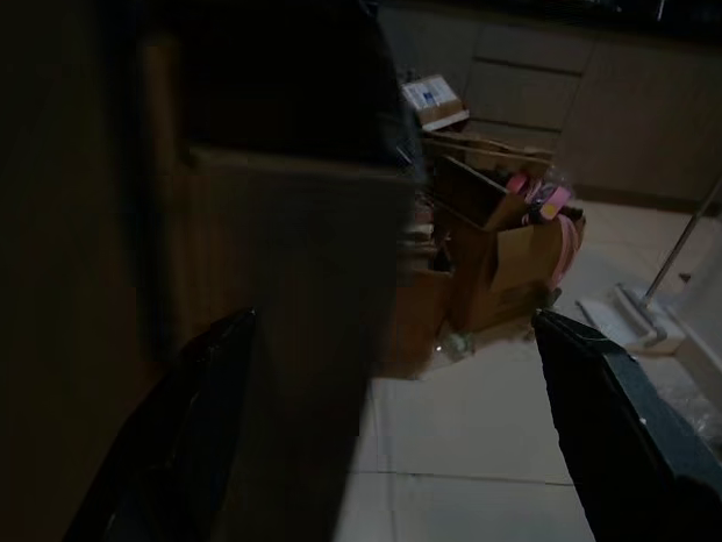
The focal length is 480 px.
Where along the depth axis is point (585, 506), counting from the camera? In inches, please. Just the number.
3.3
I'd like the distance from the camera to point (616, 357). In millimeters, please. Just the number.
82
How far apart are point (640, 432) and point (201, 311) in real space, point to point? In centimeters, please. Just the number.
9.3
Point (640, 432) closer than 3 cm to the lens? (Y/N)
N
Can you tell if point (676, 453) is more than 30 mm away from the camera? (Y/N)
Y
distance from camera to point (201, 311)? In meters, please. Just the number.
0.115
